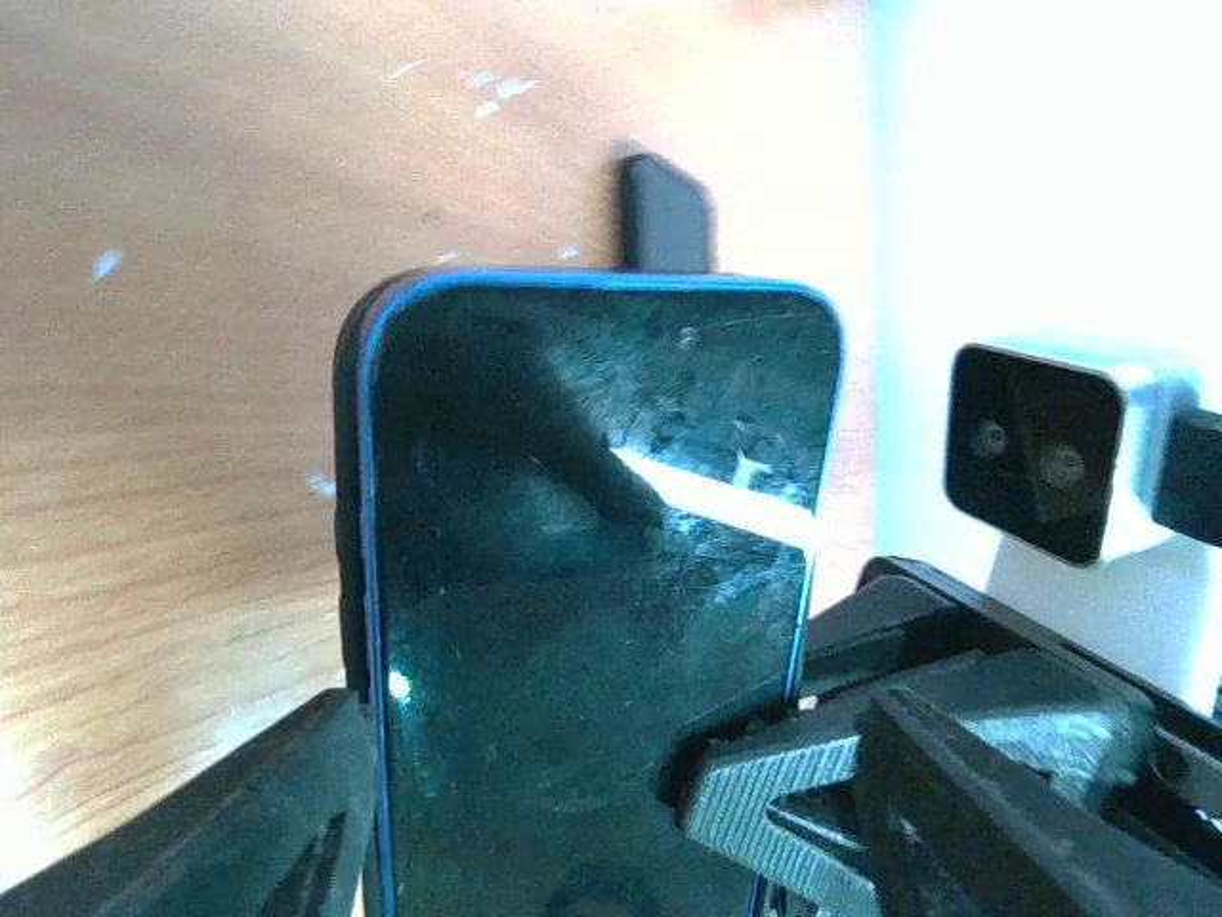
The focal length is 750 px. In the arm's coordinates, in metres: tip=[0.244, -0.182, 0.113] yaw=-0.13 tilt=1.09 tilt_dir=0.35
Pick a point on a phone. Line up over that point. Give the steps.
Phone: at (579, 457)
Going straight down, the gripper lands at: (476, 703)
Gap right in the image ≈ 0.006 m
Gap up in the image ≈ 0.035 m
Image right, in the arm's axes = (cos(yaw), sin(yaw)) = (cos(-0.13), sin(-0.13)) = (0.992, -0.130)
Image up, in the arm's axes = (-sin(yaw), cos(yaw)) = (0.130, 0.992)
Move = gap right × image right + gap up × image up = 0.006 × (0.992, -0.130) + 0.035 × (0.130, 0.992) = (0.011, 0.034) m
Goal = tip + move = (0.244, -0.182) + (0.011, 0.034) = (0.255, -0.148) m
Length of the move = √(0.011² + 0.034²) = 0.036 m
Already lined up (within 0.02 m)? 0.036 ≥ 0.02, so no
